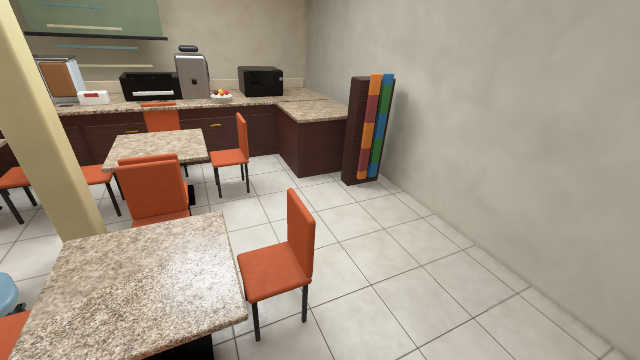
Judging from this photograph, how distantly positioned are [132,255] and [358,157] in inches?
111.15

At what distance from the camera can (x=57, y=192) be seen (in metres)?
2.146

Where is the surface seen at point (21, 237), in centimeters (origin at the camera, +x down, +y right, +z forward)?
(57.9, -300.8, 269.5)

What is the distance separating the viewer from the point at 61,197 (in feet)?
7.133

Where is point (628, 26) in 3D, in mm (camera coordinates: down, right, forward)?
(-981, 1972, 1709)

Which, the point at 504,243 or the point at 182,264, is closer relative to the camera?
the point at 182,264

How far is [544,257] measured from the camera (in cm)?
236.8

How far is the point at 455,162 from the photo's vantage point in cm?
303.3

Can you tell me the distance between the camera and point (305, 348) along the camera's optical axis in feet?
6.272

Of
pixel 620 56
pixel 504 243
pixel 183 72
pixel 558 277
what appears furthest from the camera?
pixel 183 72

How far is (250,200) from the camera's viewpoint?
11.438 feet

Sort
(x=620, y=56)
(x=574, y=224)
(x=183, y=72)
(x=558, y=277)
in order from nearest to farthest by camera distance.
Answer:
(x=620, y=56)
(x=574, y=224)
(x=558, y=277)
(x=183, y=72)

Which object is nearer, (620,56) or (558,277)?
(620,56)

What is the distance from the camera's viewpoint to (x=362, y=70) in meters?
4.322

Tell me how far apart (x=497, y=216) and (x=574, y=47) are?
1.529m

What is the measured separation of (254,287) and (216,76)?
16.655 ft

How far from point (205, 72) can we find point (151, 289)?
346.0 cm

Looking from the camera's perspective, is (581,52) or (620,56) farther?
(581,52)

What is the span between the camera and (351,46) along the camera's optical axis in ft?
14.725

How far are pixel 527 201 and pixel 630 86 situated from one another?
1.060 meters

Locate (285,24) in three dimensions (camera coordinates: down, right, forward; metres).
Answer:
(-3.295, -0.731, 5.666)

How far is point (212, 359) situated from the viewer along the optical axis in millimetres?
1789

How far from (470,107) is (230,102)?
321.9 cm
